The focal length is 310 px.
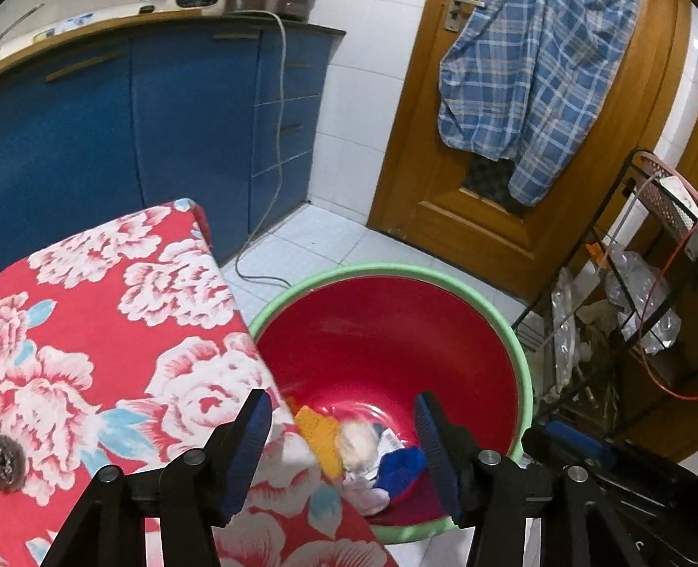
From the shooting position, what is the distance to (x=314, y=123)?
1.09 meters

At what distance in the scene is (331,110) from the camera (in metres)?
1.07

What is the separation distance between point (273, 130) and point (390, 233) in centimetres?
63.1

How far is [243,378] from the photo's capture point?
179 mm

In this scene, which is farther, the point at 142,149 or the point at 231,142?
the point at 231,142

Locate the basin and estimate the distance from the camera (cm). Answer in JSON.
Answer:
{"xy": [524, 374], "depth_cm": 22.6}

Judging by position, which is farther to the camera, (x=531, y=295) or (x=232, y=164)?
(x=531, y=295)

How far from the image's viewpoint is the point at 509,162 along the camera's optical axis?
2.913 ft

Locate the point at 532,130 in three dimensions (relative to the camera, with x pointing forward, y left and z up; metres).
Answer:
(0.725, -0.540, 0.471)

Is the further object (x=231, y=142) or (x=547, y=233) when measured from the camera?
(x=547, y=233)

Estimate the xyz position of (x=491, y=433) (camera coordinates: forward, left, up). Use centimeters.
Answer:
(24.3, -13.4, -13.6)

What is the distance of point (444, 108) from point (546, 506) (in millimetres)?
1040

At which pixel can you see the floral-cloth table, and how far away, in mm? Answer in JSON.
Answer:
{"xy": [101, 334], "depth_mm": 175}

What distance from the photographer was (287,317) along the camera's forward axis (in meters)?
0.28

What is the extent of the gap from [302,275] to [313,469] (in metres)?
0.92

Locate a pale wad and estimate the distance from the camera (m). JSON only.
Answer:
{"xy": [355, 442], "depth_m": 0.364}

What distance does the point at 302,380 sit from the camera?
1.219 feet

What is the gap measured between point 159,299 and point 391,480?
332 mm

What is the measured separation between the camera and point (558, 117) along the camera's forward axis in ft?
2.18

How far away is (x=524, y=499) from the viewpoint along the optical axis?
5.2 centimetres
